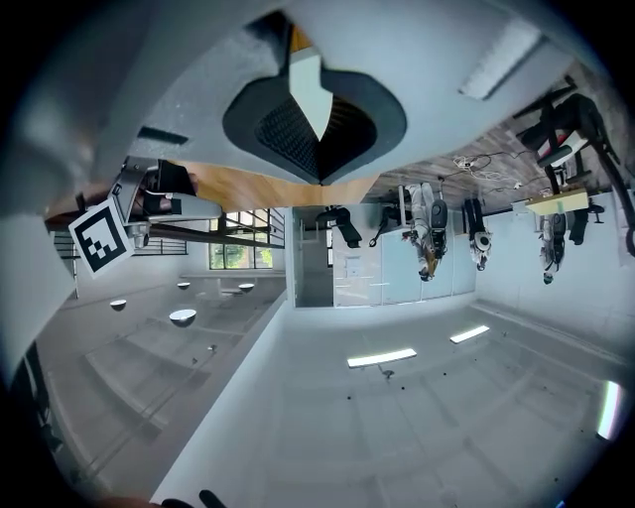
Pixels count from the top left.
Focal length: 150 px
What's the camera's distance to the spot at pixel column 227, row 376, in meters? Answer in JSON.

{"answer_m": 0.97}

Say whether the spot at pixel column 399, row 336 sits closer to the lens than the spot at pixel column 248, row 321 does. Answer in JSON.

{"answer": true}

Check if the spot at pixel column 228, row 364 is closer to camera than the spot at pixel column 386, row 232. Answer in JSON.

{"answer": true}

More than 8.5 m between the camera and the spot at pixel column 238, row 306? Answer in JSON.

{"answer": false}

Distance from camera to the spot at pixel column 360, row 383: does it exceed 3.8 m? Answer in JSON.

{"answer": false}

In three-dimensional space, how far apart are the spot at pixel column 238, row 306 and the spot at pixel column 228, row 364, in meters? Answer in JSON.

{"answer_m": 5.19}

